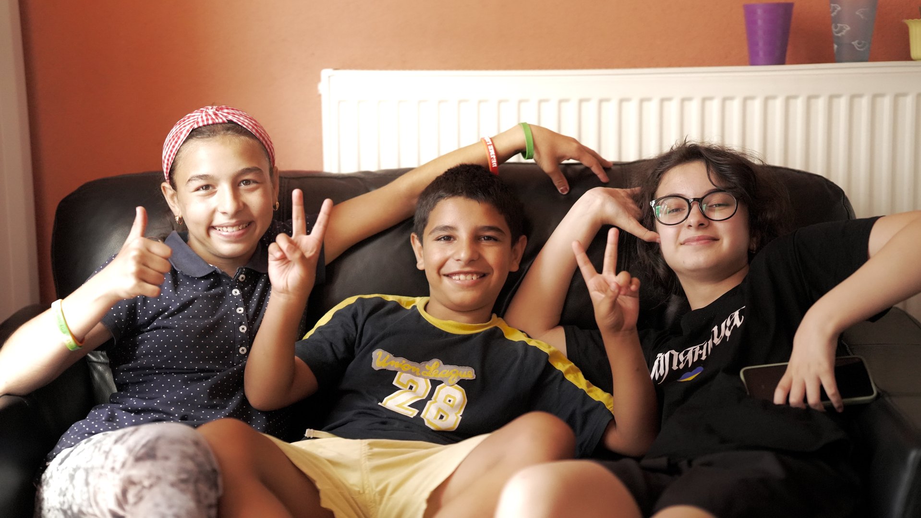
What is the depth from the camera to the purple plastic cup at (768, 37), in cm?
210.5
